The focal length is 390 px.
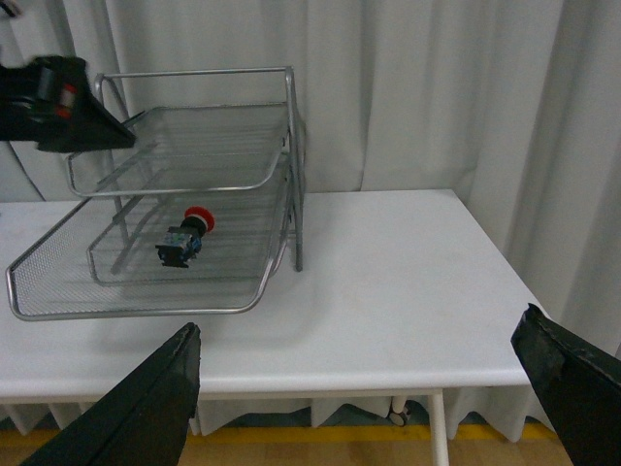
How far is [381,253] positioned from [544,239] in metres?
0.380

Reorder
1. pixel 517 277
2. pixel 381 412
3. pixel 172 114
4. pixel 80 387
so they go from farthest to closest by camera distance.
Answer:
pixel 381 412, pixel 172 114, pixel 517 277, pixel 80 387

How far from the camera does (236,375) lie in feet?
1.338

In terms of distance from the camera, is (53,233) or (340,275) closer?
(53,233)

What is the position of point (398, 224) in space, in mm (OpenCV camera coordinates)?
(152, -22, 673)

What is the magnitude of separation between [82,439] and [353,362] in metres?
0.380

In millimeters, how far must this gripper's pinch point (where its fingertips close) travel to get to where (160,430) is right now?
48

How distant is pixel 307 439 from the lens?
40.89 inches

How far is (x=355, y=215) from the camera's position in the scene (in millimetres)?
702

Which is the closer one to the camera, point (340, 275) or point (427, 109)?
point (340, 275)

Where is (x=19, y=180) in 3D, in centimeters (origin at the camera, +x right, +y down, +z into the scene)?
(-58.5, -11.6, 76.8)

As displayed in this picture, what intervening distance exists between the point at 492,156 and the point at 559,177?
0.134 m

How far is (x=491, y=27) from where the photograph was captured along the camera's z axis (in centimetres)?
61.3

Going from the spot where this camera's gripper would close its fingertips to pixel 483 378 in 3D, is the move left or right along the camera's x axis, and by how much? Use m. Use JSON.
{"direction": "right", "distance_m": 0.172}

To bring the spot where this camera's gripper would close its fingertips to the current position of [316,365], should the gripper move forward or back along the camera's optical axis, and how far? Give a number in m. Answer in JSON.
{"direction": "forward", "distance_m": 0.317}

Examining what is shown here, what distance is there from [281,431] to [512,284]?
795 millimetres

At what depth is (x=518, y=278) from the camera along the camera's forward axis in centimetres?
54.4

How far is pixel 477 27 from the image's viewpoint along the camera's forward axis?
0.616 meters

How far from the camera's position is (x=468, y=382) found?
15.75 inches

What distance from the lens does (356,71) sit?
64.9 cm

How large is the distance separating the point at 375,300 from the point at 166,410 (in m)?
0.442

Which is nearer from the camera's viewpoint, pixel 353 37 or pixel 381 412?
pixel 353 37

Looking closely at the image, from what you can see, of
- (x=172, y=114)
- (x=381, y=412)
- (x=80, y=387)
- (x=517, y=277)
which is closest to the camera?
(x=80, y=387)

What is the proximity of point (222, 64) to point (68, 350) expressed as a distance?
1.610 feet

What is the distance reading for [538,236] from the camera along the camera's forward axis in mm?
757

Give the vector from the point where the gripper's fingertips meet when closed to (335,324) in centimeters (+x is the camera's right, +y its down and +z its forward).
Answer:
(2.2, 8.3, 37.0)

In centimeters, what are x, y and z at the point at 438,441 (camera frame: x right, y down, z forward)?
(15.9, 25.5, 48.1)
